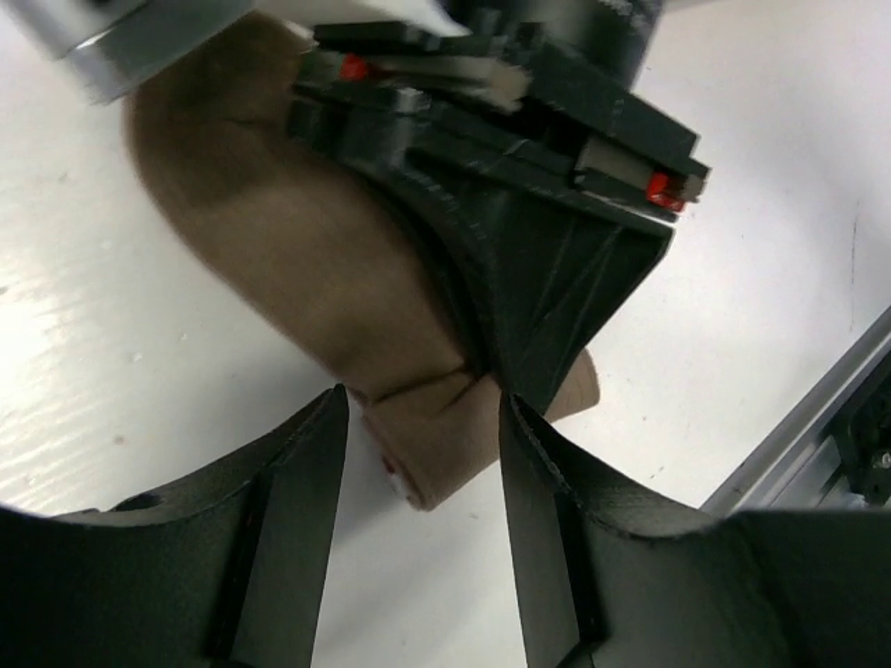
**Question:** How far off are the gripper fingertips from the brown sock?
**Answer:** I estimate 8.3 cm.

